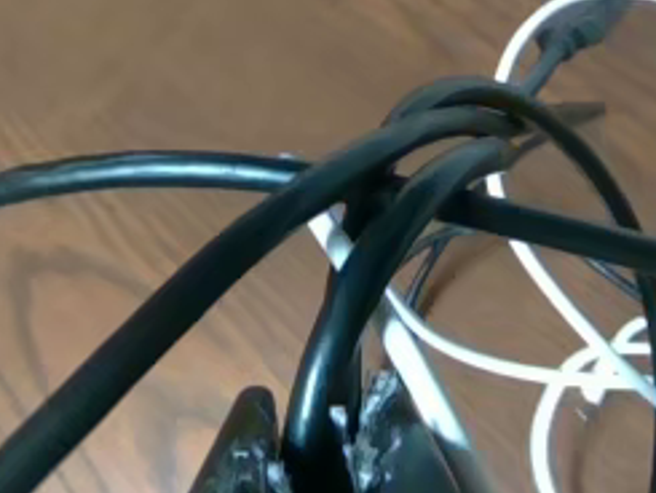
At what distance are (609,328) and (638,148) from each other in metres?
0.087

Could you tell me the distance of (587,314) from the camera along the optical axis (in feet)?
1.216

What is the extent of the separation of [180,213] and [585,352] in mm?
200

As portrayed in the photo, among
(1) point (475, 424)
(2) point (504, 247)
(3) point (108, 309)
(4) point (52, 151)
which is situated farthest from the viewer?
(4) point (52, 151)

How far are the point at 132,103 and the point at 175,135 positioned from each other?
0.037 metres

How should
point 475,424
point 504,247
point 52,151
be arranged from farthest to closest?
point 52,151, point 504,247, point 475,424

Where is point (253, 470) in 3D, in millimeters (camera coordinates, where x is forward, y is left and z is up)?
(81, 7, -20)

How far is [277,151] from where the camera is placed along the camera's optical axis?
0.437m

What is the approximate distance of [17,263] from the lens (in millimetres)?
442

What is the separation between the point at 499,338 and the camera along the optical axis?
1.230 ft

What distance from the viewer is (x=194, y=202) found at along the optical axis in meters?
0.434

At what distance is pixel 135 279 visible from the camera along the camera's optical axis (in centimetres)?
42.4

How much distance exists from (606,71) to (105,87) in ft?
0.872

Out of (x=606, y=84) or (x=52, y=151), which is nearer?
(x=606, y=84)

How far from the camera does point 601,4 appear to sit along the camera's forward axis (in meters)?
0.431

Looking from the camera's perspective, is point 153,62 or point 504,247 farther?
point 153,62

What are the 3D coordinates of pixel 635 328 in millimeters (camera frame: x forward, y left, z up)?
(362, -125, -32)

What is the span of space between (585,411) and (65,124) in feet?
0.997

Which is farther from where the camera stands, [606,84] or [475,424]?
[606,84]

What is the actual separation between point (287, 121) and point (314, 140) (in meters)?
0.019

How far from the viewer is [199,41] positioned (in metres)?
0.476

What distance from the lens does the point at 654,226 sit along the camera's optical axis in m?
0.379

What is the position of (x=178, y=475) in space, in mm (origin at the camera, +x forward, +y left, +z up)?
(381, 64, -97)
